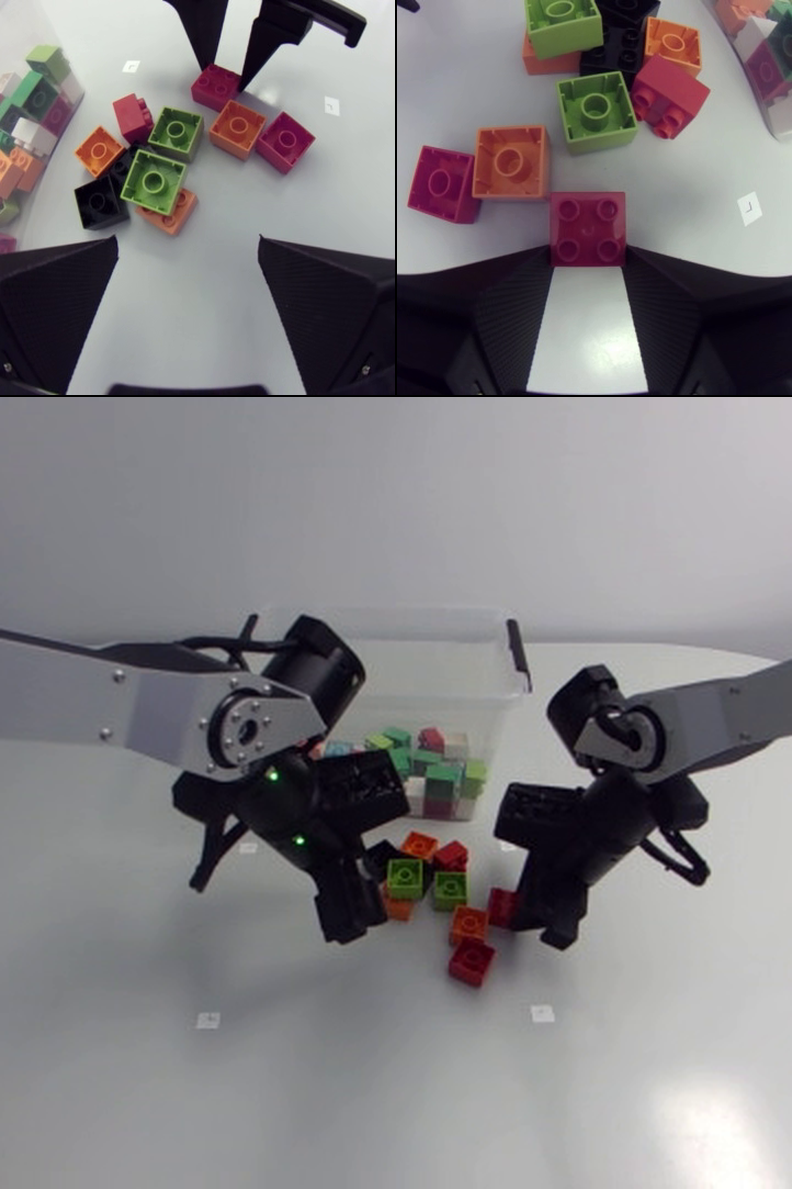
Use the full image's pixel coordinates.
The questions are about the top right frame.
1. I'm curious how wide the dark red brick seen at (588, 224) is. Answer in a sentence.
A grasp on the dark red brick seen at (588, 224) requires a jaw opening of about 1.2 inches.
